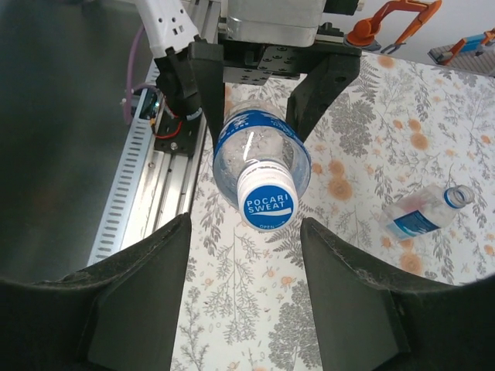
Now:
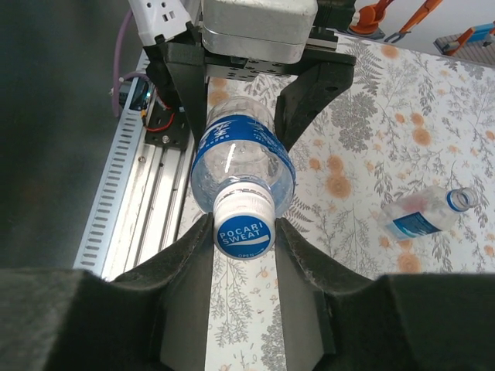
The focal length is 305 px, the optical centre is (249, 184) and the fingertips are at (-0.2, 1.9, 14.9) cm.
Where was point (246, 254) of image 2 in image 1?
[267, 225]
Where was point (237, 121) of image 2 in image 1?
[254, 114]
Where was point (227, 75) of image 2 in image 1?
[240, 79]
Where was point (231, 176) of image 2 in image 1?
[252, 159]
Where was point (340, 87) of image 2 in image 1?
[348, 77]
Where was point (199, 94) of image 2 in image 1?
[218, 91]
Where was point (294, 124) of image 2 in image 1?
[306, 118]
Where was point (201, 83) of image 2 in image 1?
[220, 81]
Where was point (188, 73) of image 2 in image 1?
[209, 68]
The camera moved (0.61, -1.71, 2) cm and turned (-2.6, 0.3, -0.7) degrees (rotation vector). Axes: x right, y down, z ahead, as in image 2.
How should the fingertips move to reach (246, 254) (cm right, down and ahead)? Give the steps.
Match in image 1: (267, 225)
Lens distortion: small
With the camera's turn undone = (267, 225) rotated by (2.6, -0.3, 0.7) degrees = (265, 211)
Shift in y = 211 - 254 = -43 px
Pixels from centre = 211 - 184 = 27 px
Depth = (focal length · move down - pixels from centre · move ahead) / shift = (305 · (-1.71) - 27 · 2) / (-43) = (-521.55 - 54) / (-43) = -575.55 / (-43) = 13.4 cm
Right of the camera = (x - centre x) · depth / focal length = (246 - 249) · 13.4 / 305 = -0.1 cm
Down from the camera = (y - centre y) · depth / focal length = (254 - 184) · 13.4 / 305 = 3.1 cm
Offset = (right, down, depth) - fingertips = (-0.1, 3.1, 13.4) - (-0.2, 1.9, 14.9) = (0.1, 1.2, -1.5) cm
Between the fingers? yes
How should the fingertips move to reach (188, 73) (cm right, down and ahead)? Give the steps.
Match in image 1: (209, 68)
Lens distortion: too large to triangulate
Depth ≈ 17.2 cm
Right of the camera = (x - centre x) · depth / focal length = (188 - 249) · 17.2 / 305 = -3.4 cm
Down from the camera = (y - centre y) · depth / focal length = (73 - 184) · 17.2 / 305 = -6.3 cm
Offset = (right, down, depth) - fingertips = (-3.4, -6.3, 17.2) - (-0.2, 1.9, 14.9) = (-3.2, -8.2, 2.3) cm
Between the fingers? no
